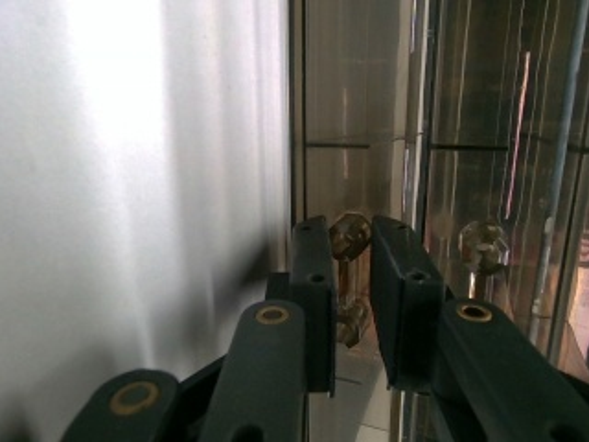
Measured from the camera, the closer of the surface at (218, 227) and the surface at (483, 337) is the surface at (483, 337).
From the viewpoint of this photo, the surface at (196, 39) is 3 inches away.
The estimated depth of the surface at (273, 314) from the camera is 3 inches.
